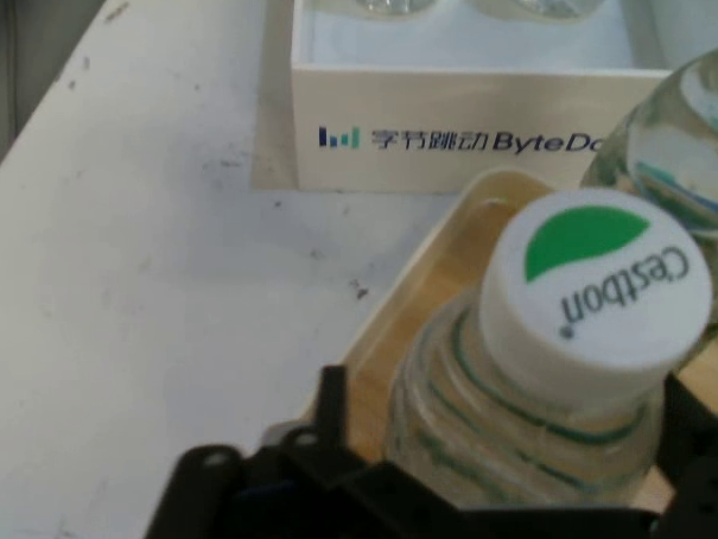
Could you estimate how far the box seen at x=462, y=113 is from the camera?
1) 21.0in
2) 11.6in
2
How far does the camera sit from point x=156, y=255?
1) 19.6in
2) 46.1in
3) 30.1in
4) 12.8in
4
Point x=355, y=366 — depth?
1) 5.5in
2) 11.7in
2
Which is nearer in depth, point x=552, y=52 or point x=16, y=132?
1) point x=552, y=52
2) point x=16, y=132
1
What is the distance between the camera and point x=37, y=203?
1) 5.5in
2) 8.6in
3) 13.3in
3
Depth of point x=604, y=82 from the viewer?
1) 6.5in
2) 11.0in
2
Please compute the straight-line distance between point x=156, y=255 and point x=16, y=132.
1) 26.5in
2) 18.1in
2
